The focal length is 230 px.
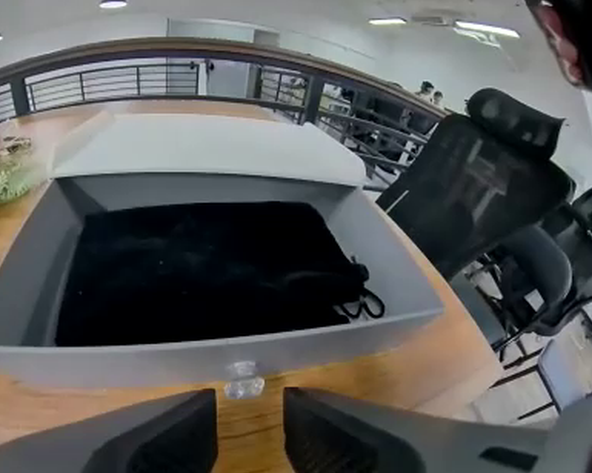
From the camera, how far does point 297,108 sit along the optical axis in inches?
39.31

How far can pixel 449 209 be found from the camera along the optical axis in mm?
615

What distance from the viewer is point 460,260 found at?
55.0cm

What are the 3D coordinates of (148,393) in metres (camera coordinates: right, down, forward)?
(-0.088, 0.095, 0.102)

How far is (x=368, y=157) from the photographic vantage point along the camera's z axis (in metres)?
1.306

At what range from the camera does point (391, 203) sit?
30.21 inches

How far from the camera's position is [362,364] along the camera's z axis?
5.38 inches

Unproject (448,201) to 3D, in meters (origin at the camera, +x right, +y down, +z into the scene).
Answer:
(0.431, -0.108, 0.627)

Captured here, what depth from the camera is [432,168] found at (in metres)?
0.702

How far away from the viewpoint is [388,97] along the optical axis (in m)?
1.063

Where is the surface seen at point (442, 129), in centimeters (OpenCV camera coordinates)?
(48.4, -36.0, 71.4)

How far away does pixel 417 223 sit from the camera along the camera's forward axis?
67.8cm
